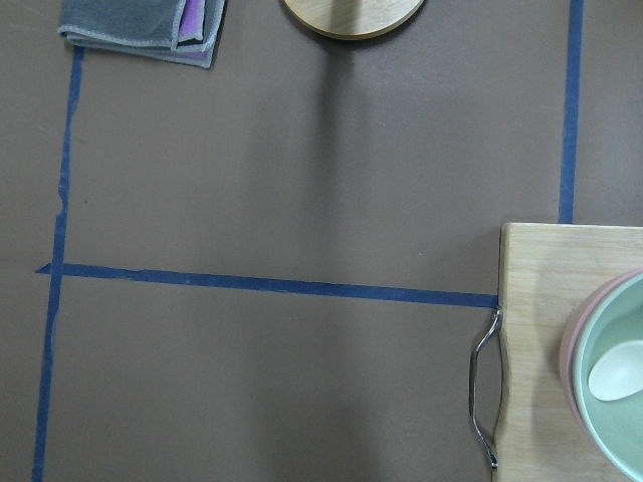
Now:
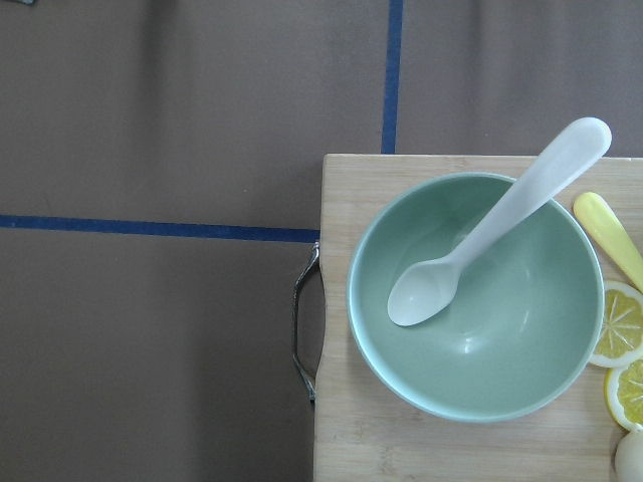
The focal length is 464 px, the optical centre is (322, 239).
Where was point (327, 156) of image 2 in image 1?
[510, 225]
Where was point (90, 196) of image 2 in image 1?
[265, 256]
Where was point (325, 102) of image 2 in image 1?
[501, 170]
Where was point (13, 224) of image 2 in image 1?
[187, 281]
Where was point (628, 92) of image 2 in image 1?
out of view
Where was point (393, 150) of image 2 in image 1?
[571, 217]
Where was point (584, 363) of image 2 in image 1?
out of view
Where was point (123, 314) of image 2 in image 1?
[296, 373]
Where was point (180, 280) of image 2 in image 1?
[354, 341]
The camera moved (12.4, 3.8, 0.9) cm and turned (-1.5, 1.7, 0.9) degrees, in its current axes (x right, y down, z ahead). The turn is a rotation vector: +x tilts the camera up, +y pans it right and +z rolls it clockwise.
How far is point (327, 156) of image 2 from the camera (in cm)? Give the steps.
Match in image 1: (510, 225)
Lens distortion: small
With the camera's turn undone = (510, 225) rotated by (1.5, -1.7, -0.9) degrees = (494, 210)
Shift in x = 494 - 327 = 167 px
Pixels from centre = 494 - 322 = 172 px
Depth = (focal length · move right - pixels from centre · move ahead) / shift = (464 · 12.4 - 172 · 0.9) / 167 = (5753.6 - 154.8) / 167 = 5598.8 / 167 = 33.5 cm
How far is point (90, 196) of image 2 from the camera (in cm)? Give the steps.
Match in image 1: (265, 256)
Lens distortion: small
With the camera's turn undone = (265, 256) rotated by (1.5, -1.7, -0.9) degrees = (251, 245)
Shift in x = 251 - 90 = 161 px
Pixels from centre = 251 - 322 = -71 px
Depth = (focal length · move right - pixels from centre · move ahead) / shift = (464 · 12.4 - (-71) · 0.9) / 161 = (5753.6 - (-63.9)) / 161 = 5817.5 / 161 = 36.1 cm
